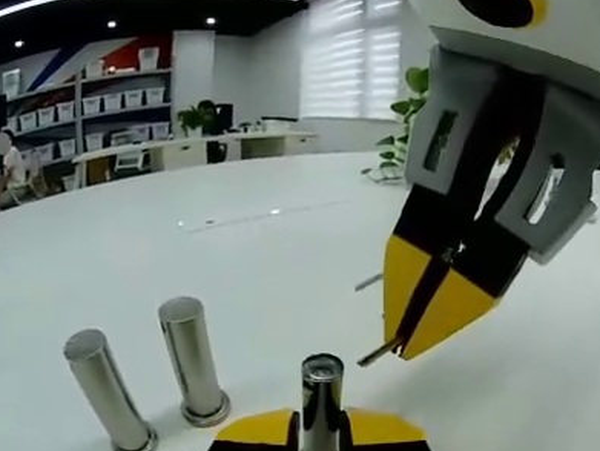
distance from the surface at (260, 111) to the surface at (590, 253)? Around 5461 millimeters.
What depth does the camera see the surface at (249, 55) at? It's about 5416 millimeters away.
What's the distance to the surface at (335, 378) from the camera position? About 96 millimeters.
